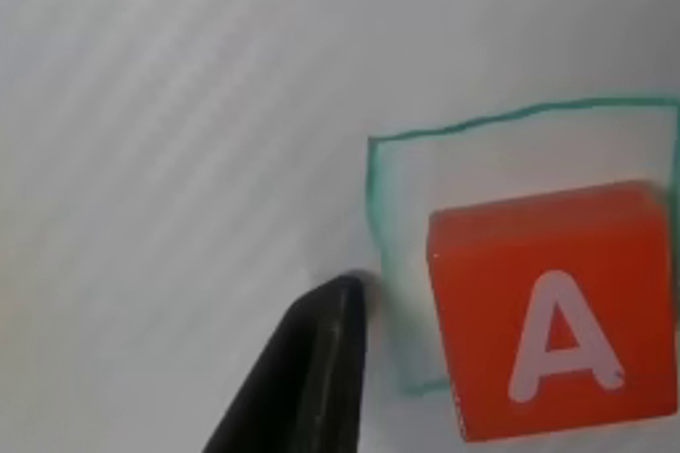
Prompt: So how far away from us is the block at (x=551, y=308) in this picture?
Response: 0.108 m

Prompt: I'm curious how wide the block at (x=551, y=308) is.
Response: 0.029 m

